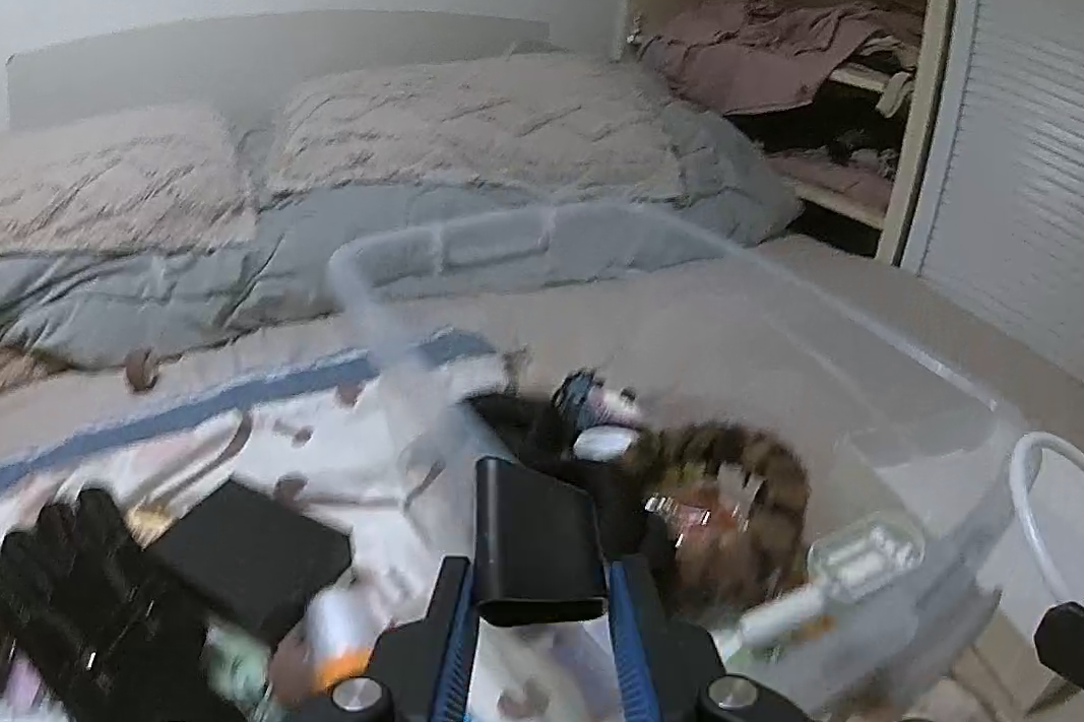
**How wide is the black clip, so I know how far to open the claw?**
2.5 cm

